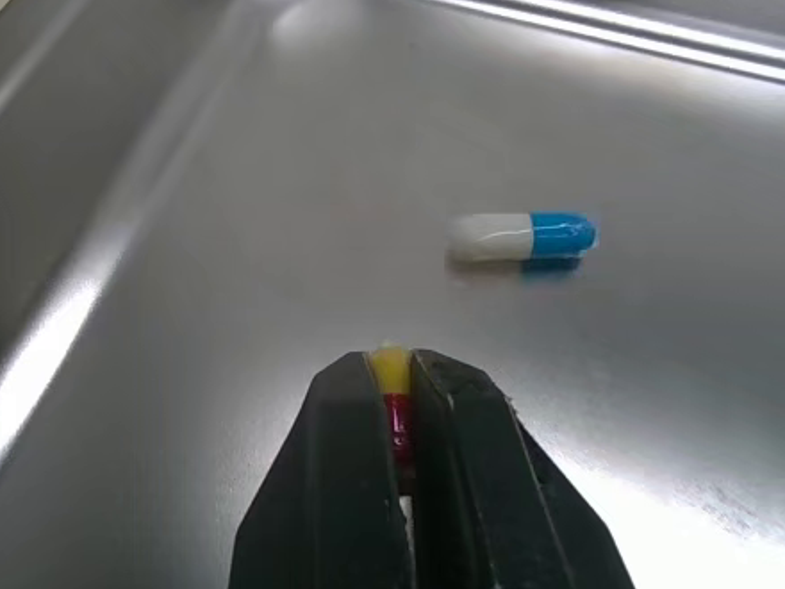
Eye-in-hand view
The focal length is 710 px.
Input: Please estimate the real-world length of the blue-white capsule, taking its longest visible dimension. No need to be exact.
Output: 0.02 m
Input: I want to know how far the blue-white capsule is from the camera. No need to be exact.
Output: 0.11 m
